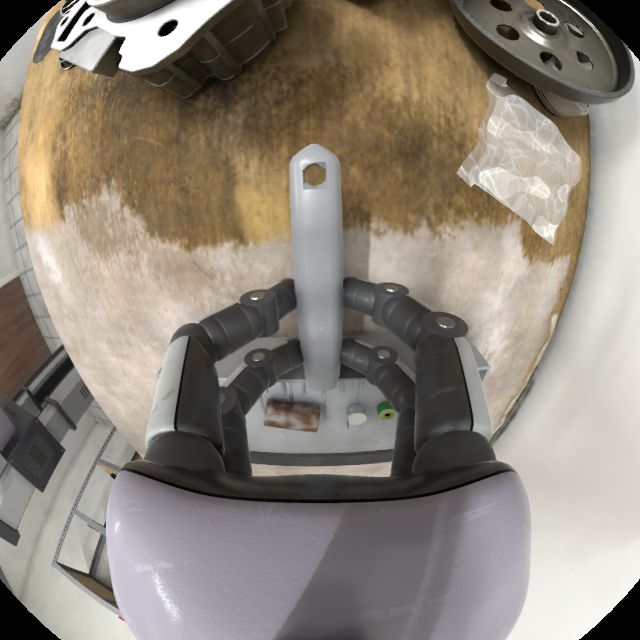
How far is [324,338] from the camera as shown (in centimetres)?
12.4

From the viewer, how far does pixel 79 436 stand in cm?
143.5

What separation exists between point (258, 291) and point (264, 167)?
84mm

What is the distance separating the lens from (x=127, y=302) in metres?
0.175

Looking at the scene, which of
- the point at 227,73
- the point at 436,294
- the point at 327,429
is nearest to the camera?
the point at 227,73

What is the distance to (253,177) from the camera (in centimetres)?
13.3

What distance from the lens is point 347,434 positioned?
9.88 inches

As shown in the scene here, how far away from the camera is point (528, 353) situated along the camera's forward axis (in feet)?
0.672

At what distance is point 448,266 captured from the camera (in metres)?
0.161

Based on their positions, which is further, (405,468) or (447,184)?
(447,184)

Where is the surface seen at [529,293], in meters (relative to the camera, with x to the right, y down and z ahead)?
(0.192, -0.024, 0.169)

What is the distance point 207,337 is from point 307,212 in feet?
0.194

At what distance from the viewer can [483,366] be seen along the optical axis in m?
0.147

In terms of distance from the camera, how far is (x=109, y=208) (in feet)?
0.436

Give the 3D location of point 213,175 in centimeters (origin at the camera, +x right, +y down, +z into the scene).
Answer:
(-6.8, -9.3, 13.0)

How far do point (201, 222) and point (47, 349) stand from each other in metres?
2.601

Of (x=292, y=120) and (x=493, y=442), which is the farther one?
(x=493, y=442)

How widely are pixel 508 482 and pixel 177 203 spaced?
200 millimetres

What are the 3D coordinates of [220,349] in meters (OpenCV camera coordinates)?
(-0.036, 0.011, 0.084)

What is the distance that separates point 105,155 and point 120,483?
222mm

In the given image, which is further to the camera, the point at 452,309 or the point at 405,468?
the point at 452,309

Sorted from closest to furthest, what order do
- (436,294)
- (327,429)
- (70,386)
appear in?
(436,294) < (327,429) < (70,386)

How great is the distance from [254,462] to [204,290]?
0.251 meters
